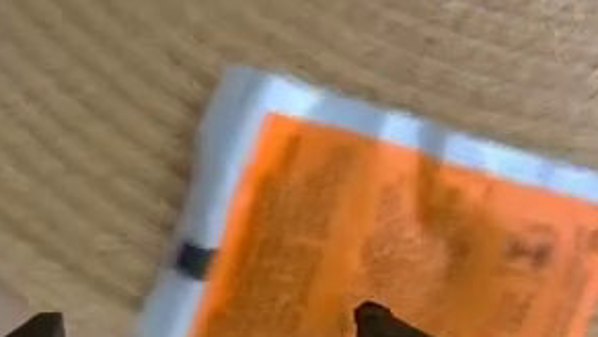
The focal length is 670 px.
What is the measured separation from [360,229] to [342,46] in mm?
31

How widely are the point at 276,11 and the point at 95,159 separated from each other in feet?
0.131

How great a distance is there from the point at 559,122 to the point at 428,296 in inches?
1.48

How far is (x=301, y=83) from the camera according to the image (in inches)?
4.69

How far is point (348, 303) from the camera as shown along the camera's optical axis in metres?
0.120

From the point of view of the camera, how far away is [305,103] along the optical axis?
0.117m

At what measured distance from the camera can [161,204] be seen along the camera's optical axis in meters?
0.118

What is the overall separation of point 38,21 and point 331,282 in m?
0.068

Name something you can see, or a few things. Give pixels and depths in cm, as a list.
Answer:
- orange tea sachet (377, 290): 12.1 cm
- round woven mat (181, 33): 11.5 cm

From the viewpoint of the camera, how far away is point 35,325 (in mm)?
92

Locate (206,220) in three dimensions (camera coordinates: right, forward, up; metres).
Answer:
(-0.016, 0.116, -0.009)

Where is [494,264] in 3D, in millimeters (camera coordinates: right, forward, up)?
(33, 124, -17)

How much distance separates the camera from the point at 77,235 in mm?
115

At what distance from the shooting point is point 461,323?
0.406 ft

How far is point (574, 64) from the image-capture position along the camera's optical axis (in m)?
0.127
